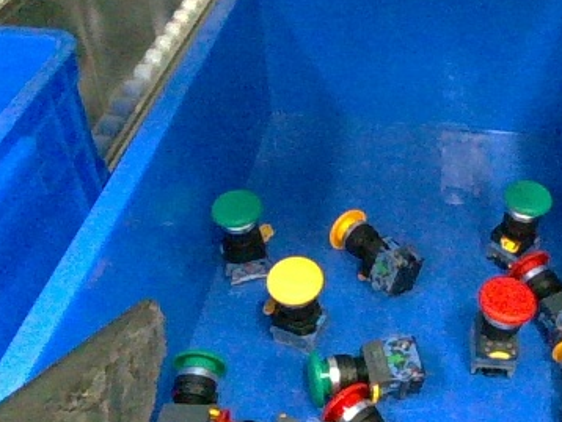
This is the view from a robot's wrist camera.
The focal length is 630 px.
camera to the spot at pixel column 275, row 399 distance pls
451 millimetres from the camera.
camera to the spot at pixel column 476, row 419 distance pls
425 millimetres from the camera.
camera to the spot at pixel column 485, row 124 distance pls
661 millimetres from the camera.
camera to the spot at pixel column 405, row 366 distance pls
435 millimetres from the camera.
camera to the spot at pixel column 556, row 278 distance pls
482 millimetres from the camera.
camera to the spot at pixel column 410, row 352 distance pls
444 millimetres from the camera.
